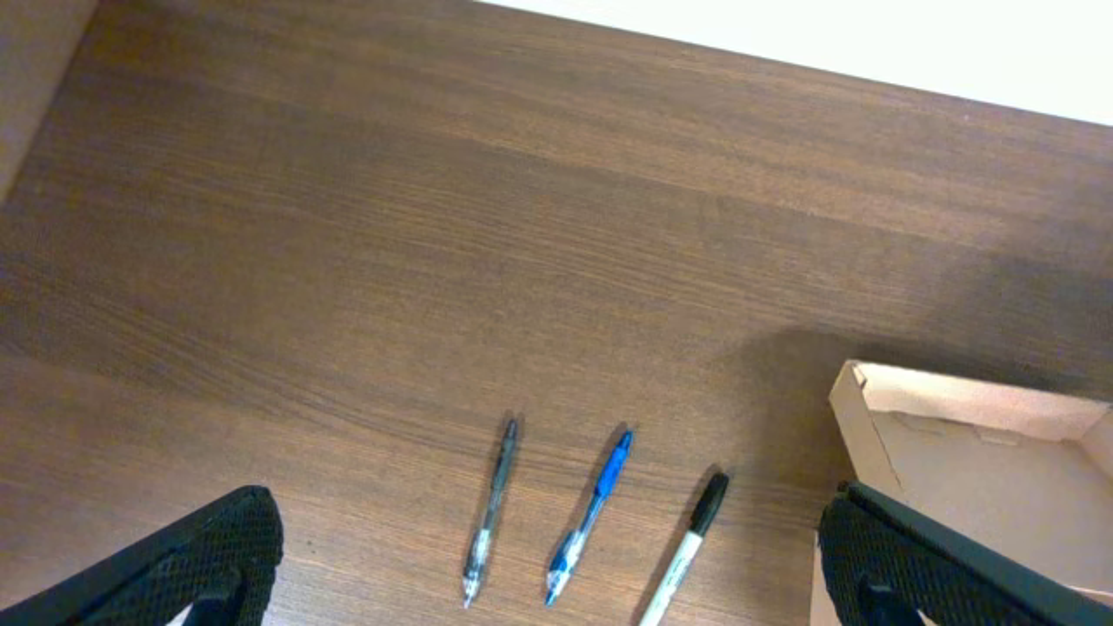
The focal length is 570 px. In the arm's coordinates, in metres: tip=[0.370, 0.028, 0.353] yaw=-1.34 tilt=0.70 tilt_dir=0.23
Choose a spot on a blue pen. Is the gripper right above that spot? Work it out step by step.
Blue pen: at (566, 559)
Going straight down, the gripper lands at: (556, 465)
Offset right in the picture ~ 0.008 m
Offset up in the picture ~ -0.069 m
Picture right, in the arm's axes = (cos(yaw), sin(yaw)) = (cos(-1.34), sin(-1.34)) = (0.229, -0.973)
Picture up, in the arm's axes = (-sin(yaw), cos(yaw)) = (0.973, 0.229)
Move = offset right * picture right + offset up * picture up = 0.008 * (0.229, -0.973) + (-0.069) * (0.973, 0.229) = (-0.065, -0.024) m
Goal = tip + move = (0.370, 0.028) + (-0.065, -0.024) = (0.305, 0.004) m
Distance to move = sqrt((-0.065)**2 + (-0.024)**2) = 0.069 m
Lined up (within 0.02 m)? 0.069 >= 0.02, so no
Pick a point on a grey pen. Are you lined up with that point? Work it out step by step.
Grey pen: at (480, 541)
Going straight down, the gripper lands at: (556, 465)
Offset right in the picture ~ -0.058 m
Offset up in the picture ~ -0.057 m
Picture right, in the arm's axes = (cos(yaw), sin(yaw)) = (cos(-1.34), sin(-1.34)) = (0.229, -0.973)
Picture up, in the arm's axes = (-sin(yaw), cos(yaw)) = (0.973, 0.229)
Move = offset right * picture right + offset up * picture up = -0.058 * (0.229, -0.973) + (-0.057) * (0.973, 0.229) = (-0.069, 0.043) m
Goal = tip + move = (0.370, 0.028) + (-0.069, 0.043) = (0.301, 0.071) m
Distance to move = sqrt((-0.069)**2 + 0.043**2) = 0.081 m
Lined up (within 0.02 m)? 0.081 >= 0.02, so no
